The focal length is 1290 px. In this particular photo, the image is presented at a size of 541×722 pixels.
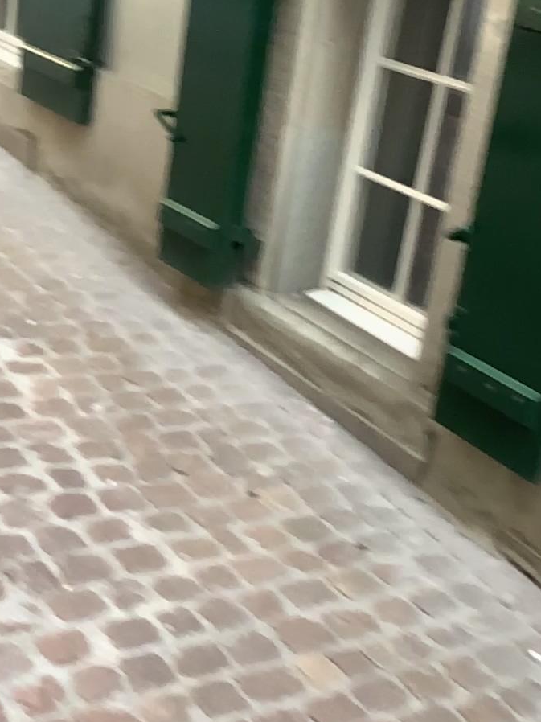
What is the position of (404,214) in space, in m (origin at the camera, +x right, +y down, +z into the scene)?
(0.36, -0.39, 3.45)

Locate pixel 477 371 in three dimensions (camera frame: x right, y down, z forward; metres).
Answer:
(0.44, 0.02, 2.71)

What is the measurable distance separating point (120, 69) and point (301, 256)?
1.15m

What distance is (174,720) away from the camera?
2.01 metres

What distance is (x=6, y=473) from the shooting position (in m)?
2.63

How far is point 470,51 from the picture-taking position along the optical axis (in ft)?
11.2

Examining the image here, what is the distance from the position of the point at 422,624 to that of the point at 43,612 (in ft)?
2.28

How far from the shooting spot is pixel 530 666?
2.32 m

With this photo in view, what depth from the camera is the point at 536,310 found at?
2.50m

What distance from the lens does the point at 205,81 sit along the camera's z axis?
3.41 metres

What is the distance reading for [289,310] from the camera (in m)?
3.46

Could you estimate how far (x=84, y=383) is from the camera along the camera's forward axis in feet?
10.2

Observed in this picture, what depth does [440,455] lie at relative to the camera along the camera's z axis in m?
2.87

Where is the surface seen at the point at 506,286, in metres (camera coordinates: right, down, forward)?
(0.47, -0.15, 2.53)
